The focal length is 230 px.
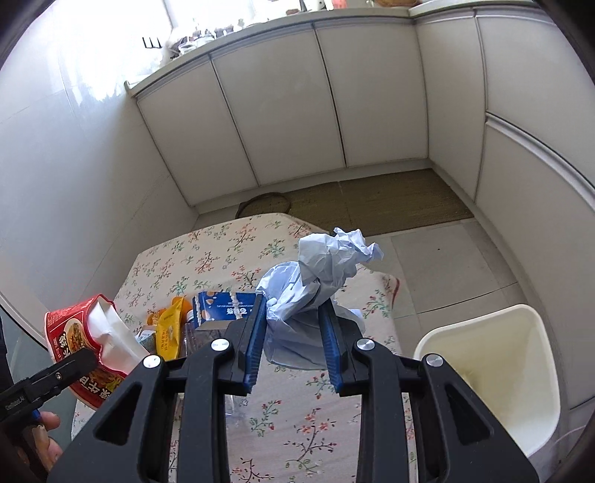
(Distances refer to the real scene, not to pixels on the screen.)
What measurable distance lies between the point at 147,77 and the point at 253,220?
2.741ft

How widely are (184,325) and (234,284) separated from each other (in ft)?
0.383

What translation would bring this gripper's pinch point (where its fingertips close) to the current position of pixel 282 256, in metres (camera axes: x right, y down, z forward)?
(-0.019, -0.018, 0.278)

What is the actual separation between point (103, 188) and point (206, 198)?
55.4cm

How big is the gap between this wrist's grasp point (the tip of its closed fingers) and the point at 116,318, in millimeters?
166

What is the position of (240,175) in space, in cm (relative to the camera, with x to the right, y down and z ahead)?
(-23.7, -31.9, 98.8)

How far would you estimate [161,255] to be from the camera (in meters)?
0.501

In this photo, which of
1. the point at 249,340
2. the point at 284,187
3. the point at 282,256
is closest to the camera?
the point at 249,340

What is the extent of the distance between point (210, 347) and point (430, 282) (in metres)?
0.638

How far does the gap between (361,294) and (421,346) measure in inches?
4.48

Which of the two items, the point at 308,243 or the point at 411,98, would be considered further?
the point at 411,98

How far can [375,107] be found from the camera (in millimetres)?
747

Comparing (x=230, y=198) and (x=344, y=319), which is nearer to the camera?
(x=344, y=319)

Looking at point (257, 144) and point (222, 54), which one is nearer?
point (222, 54)

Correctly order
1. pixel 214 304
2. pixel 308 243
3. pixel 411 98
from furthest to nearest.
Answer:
1. pixel 411 98
2. pixel 214 304
3. pixel 308 243

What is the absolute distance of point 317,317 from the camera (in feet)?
0.358

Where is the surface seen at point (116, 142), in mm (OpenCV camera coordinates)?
(-679, -400, 619)

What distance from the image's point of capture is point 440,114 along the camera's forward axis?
25.05 inches

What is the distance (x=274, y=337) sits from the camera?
11.0 centimetres

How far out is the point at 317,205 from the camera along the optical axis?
0.946 meters

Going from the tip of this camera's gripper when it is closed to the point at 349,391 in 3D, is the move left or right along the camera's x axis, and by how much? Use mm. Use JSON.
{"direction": "right", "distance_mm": 18}

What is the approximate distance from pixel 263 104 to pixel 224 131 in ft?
0.639

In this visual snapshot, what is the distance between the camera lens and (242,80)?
0.687 meters

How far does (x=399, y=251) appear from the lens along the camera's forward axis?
664 mm

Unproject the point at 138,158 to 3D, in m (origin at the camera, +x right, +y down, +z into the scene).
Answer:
(-0.644, -0.364, 0.745)

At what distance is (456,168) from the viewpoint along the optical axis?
661 mm

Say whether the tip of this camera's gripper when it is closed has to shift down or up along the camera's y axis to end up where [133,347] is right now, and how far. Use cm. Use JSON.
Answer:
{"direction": "down", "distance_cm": 5.5}
